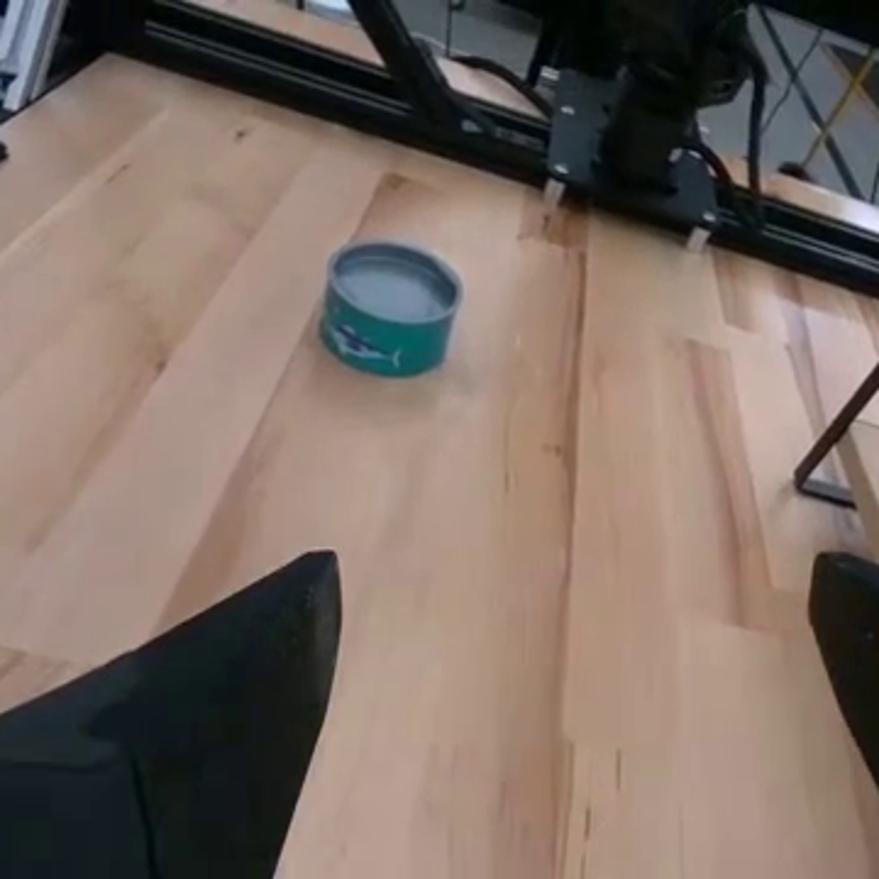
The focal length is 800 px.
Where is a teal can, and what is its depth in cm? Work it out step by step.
Pixel: (391, 289)
Endpoints: (326, 297), (453, 322)
Span in pixels = sqrt((453 - 326)^2 + (322 - 297)^2) = 129 px
Actual span ≈ 5.8 cm
Depth = focal length * actual span / span in pixels = 800 * 5.8 / 129 = 36.0 cm
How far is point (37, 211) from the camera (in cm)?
38.1
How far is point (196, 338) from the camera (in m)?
0.35
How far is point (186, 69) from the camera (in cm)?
51.8
